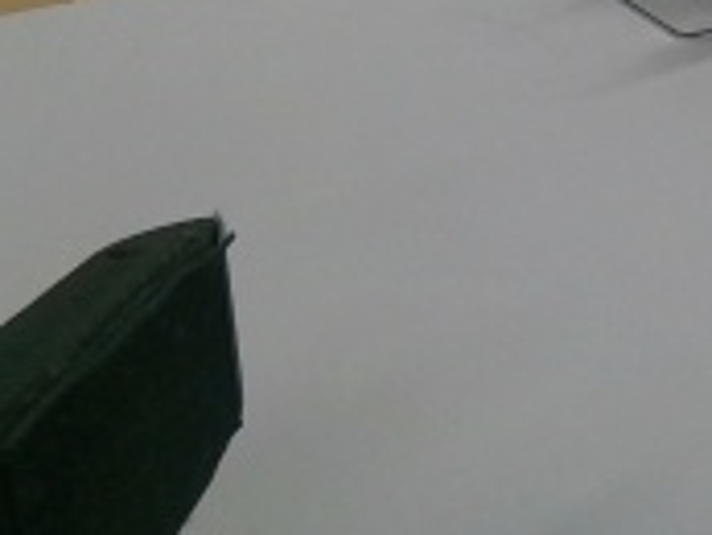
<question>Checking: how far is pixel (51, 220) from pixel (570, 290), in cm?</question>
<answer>16.1 centimeters</answer>
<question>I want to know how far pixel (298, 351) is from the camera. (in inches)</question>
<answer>9.8 inches</answer>
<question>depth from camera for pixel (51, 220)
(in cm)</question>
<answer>29.8 centimeters</answer>
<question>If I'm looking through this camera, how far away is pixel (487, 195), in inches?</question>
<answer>11.5 inches</answer>
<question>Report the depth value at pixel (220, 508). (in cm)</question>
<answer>21.5 centimeters</answer>
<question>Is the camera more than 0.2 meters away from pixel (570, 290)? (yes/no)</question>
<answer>Yes</answer>
